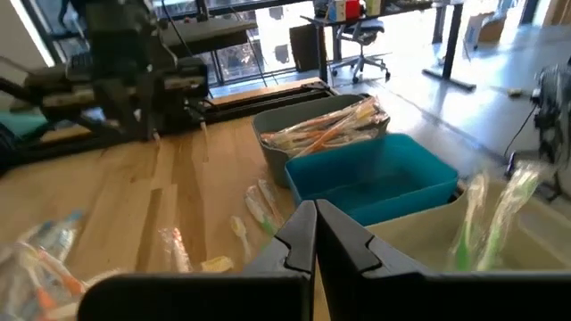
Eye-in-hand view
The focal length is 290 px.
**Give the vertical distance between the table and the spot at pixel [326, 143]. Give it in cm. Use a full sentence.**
Measured up from the table, the spot at pixel [326, 143] is at 4.4 cm.

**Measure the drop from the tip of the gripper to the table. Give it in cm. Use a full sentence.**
The tool tip's height over the table is 20.6 cm.

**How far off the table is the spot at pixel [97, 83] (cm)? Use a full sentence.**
Measured up from the table, the spot at pixel [97, 83] is at 20.5 cm.

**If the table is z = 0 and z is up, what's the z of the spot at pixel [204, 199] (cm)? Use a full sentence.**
The spot at pixel [204, 199] is 0.0 cm above the table.

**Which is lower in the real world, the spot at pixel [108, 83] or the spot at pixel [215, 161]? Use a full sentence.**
The one that's lower is the spot at pixel [215, 161].

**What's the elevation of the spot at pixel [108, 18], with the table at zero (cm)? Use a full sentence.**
Relative to the table, the height of the spot at pixel [108, 18] is 26.2 cm.

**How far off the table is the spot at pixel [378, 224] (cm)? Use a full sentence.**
The spot at pixel [378, 224] is 6.1 cm above the table.

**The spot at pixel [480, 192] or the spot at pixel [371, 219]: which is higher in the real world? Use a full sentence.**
The one that's higher is the spot at pixel [480, 192].

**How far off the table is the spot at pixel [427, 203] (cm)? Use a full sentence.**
The spot at pixel [427, 203] is 5.2 cm above the table.

